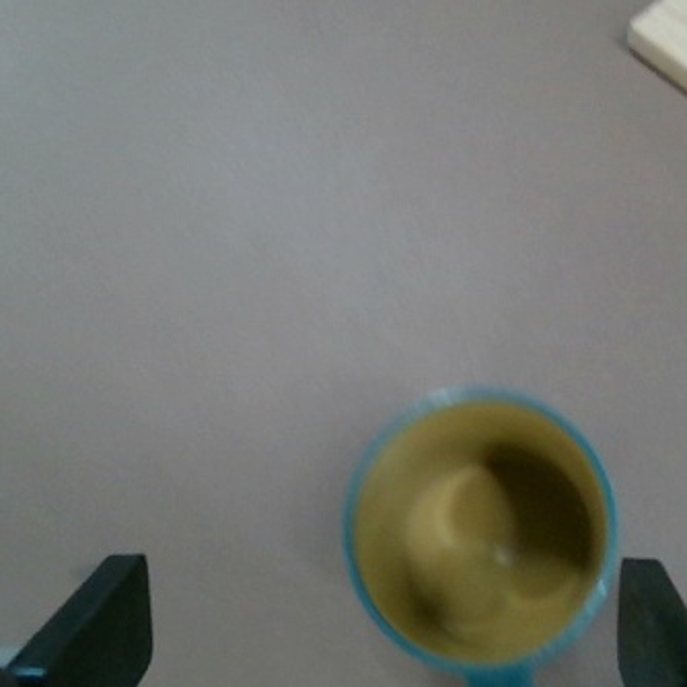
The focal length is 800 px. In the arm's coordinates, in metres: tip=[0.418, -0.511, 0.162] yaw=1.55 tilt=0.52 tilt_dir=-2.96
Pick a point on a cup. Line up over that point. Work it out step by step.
Cup: at (480, 531)
Spot straight below the gripper: (461, 630)
Error right in the picture ~ 0.008 m
Error up in the picture ~ 0.038 m
Picture right, in the arm's axes = (cos(yaw), sin(yaw)) = (cos(1.55), sin(1.55)) = (0.021, 1.000)
Picture up, in the arm's axes = (-sin(yaw), cos(yaw)) = (-1.000, 0.021)
Move = error right * picture right + error up * picture up = 0.008 * (0.021, 1.000) + 0.038 * (-1.000, 0.021) = (-0.038, 0.009) m
Target = tip + move = (0.418, -0.511) + (-0.038, 0.009) = (0.380, -0.502) m
Distance to move = sqrt((-0.038)**2 + 0.009**2) = 0.039 m
Lined up already (within 0.02 m)? 0.039 >= 0.02, so no
